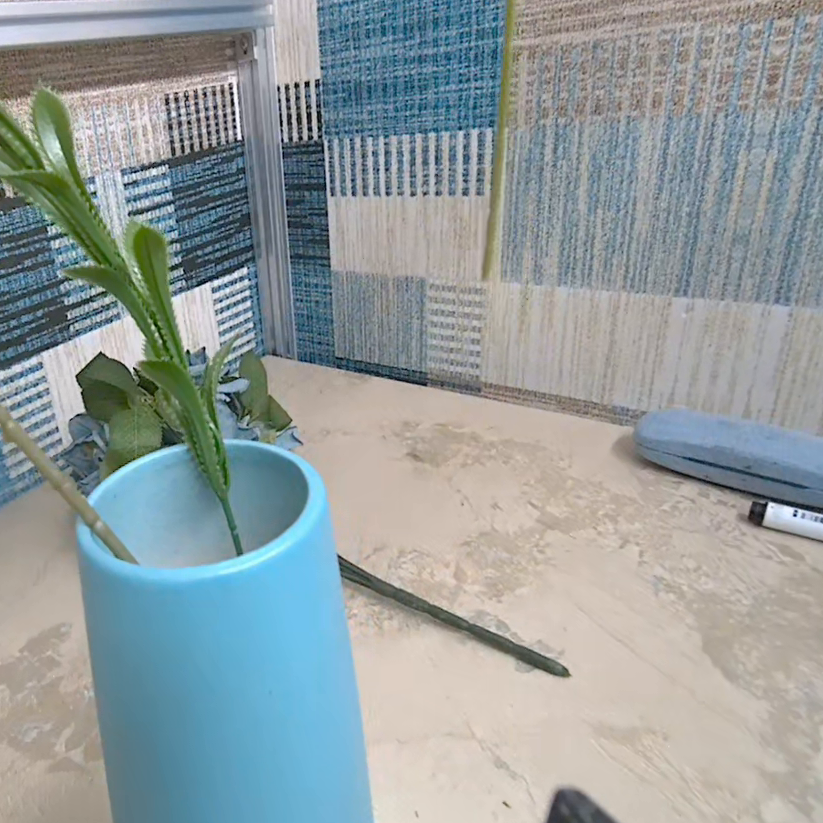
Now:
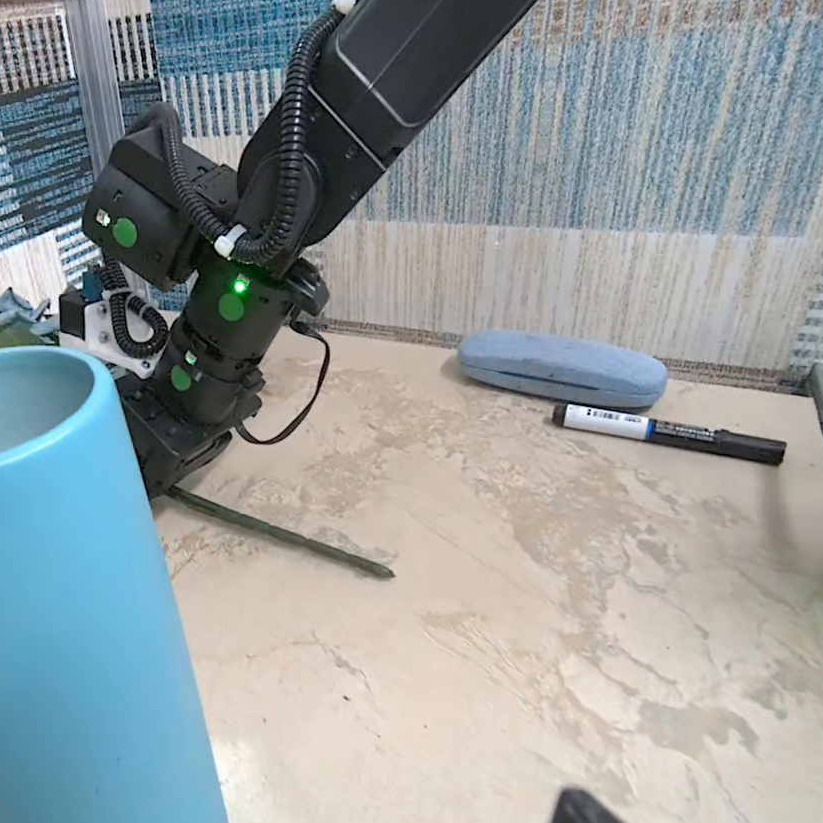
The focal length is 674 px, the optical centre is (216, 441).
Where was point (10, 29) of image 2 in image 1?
[187, 97]
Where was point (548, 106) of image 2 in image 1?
[755, 174]
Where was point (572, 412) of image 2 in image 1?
[774, 511]
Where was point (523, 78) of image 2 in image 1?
[726, 145]
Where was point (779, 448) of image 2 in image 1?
out of view
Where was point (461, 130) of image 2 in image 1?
[648, 196]
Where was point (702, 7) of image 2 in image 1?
out of view
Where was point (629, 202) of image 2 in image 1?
out of view
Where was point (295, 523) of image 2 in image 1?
[449, 602]
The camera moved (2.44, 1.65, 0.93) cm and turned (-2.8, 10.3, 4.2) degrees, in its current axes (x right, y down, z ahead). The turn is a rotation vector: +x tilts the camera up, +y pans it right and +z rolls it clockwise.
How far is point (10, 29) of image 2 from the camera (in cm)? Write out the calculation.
Same point in image 1: (187, 97)
Lens distortion: small, but non-square pixels can throw off triangulation
Depth ≈ 71.6 cm
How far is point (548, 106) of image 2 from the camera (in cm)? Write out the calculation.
Same point in image 1: (755, 174)
Lens distortion: small, but non-square pixels can throw off triangulation
Depth ≈ 58.7 cm
